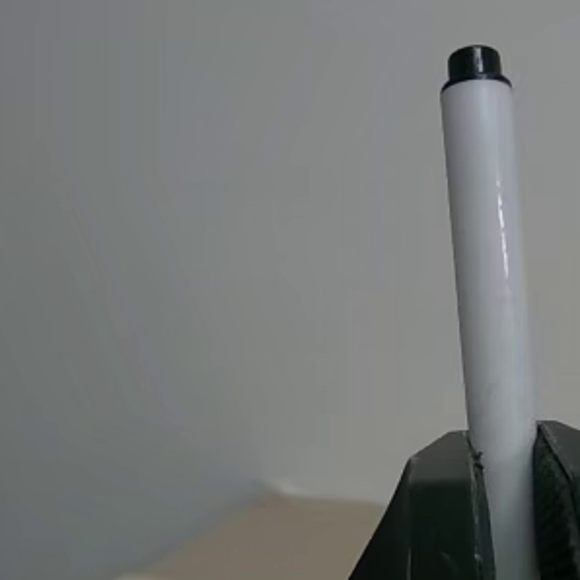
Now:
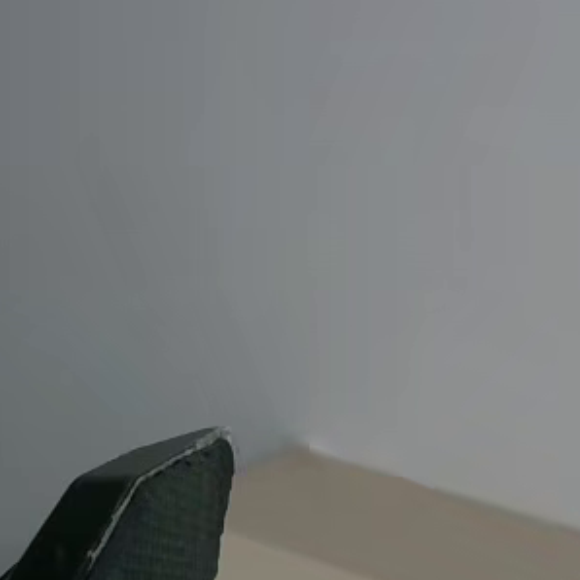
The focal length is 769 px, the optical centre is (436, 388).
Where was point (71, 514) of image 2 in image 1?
on the gripper
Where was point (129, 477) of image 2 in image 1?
on the gripper
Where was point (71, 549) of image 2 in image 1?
on the gripper
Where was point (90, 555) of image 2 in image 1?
on the gripper
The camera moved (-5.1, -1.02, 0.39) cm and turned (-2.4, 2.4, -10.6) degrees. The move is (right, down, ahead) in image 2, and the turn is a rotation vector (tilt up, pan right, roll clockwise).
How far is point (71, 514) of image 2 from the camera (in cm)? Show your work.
Match in image 1: it moves with the camera, so can't triangulate
Depth ≈ 7.0 cm
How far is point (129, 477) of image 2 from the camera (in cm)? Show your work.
Match in image 1: it moves with the camera, so can't triangulate
Depth ≈ 7.4 cm
